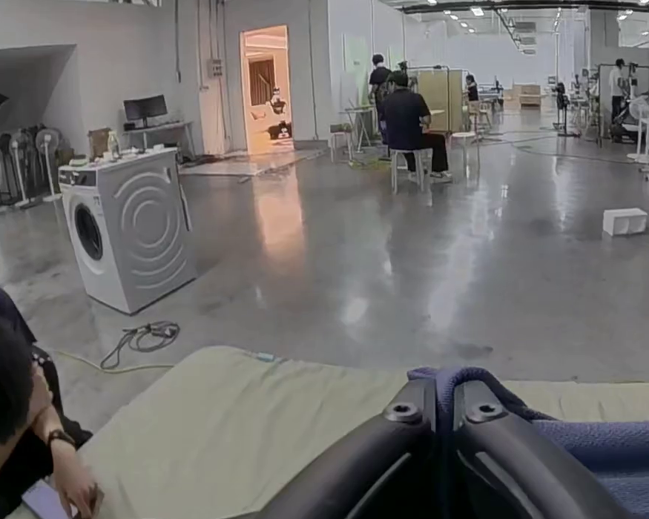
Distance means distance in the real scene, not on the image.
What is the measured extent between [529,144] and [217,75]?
5.485 meters

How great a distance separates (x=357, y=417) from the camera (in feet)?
2.768

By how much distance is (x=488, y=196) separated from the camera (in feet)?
12.455

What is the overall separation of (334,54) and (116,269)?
17.956 feet

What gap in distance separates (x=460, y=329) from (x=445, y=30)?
6167 millimetres

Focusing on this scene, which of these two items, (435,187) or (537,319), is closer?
(537,319)

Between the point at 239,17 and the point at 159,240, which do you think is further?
the point at 239,17

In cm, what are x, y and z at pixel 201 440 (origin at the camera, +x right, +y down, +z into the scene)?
(-27.0, 37.2, 83.0)

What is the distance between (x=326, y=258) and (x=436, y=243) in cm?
78.2

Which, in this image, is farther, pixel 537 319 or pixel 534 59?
pixel 534 59

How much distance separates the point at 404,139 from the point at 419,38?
11.949 feet

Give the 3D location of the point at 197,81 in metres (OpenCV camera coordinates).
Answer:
(-2.297, -2.887, 6.701)

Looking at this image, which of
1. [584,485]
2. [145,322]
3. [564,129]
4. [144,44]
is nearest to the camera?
[584,485]

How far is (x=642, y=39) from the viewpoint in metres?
4.807

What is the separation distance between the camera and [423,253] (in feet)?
9.126

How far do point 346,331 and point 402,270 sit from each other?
2.407 feet

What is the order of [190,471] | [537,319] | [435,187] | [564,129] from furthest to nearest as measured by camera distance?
[564,129]
[435,187]
[537,319]
[190,471]

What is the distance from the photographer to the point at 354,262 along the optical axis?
2.808 m

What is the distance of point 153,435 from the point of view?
84.9cm

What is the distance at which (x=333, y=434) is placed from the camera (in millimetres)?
809

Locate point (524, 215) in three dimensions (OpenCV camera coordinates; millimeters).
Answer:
(1652, -348, 3218)

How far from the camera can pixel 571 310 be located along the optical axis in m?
1.839

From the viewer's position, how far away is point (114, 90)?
6.122m
